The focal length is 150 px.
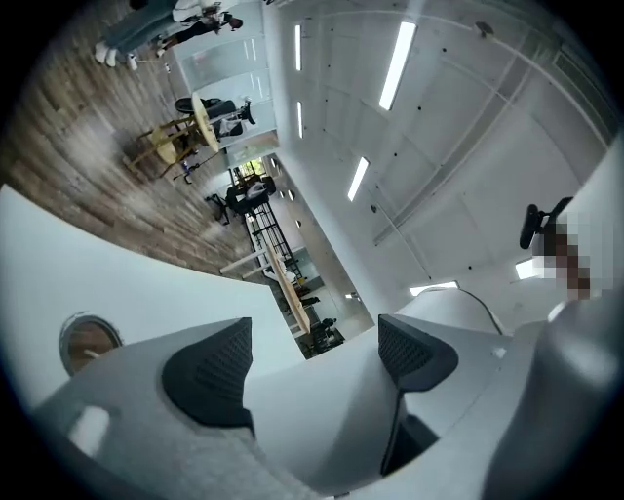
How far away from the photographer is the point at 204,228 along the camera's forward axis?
5.314 feet

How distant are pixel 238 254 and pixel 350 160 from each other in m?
3.64

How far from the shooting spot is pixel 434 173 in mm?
1609

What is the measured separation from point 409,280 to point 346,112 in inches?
170.74

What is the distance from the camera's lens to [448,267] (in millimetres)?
2029

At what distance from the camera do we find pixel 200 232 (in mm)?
1481

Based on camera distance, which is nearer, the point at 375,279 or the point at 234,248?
the point at 234,248

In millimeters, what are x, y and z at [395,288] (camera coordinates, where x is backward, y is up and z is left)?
(-3654, -1150, -2254)

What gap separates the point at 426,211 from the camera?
208.2 centimetres

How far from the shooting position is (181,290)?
172 mm

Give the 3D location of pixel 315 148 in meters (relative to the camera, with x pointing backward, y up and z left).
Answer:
(-4.928, 3.653, -0.091)

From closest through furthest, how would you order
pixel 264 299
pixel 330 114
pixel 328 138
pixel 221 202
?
pixel 264 299, pixel 221 202, pixel 330 114, pixel 328 138

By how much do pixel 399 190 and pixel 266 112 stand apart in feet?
15.05

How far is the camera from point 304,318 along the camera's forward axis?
1535 mm

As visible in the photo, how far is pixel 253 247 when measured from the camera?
13.126ft

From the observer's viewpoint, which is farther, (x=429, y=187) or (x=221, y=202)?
(x=221, y=202)

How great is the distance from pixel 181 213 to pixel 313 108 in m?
4.82
